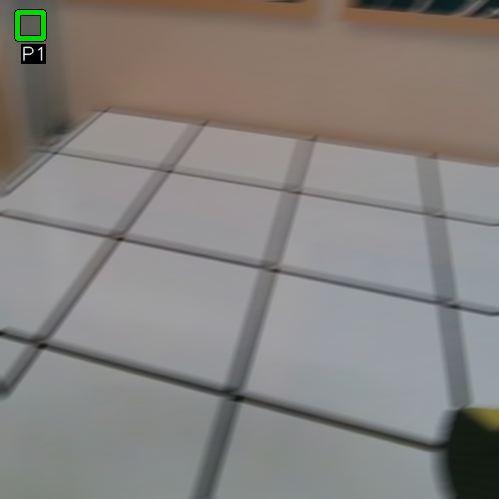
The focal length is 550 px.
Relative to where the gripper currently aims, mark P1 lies 0.13 m to the left and 0.03 m up.
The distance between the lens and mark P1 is 0.47 m.
